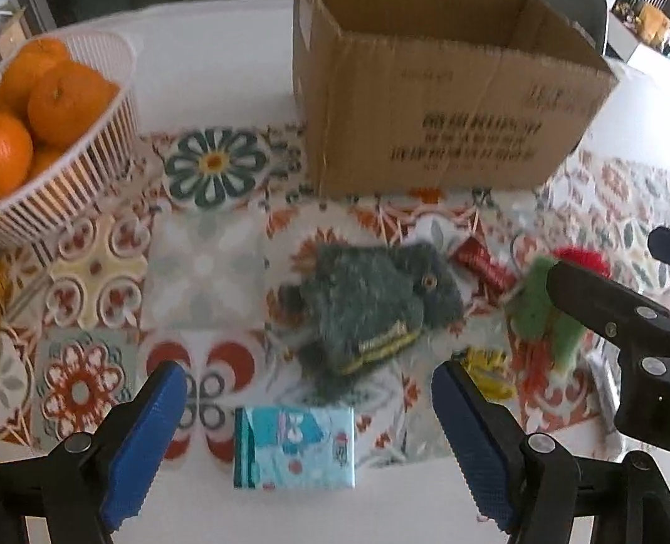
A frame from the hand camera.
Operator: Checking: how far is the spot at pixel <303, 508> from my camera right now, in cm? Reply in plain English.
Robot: The distance between the lens and the spot at pixel <303, 508> is 21.7 cm.
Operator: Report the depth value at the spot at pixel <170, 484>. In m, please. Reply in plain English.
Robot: The spot at pixel <170, 484> has a depth from the camera of 0.212 m.
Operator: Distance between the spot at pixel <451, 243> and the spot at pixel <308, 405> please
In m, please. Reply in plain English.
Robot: Measured point to point, the spot at pixel <451, 243> and the spot at pixel <308, 405> are 0.172 m apart.
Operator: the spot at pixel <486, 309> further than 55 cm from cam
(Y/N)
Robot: N
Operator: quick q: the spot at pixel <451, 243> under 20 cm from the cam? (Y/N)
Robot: N
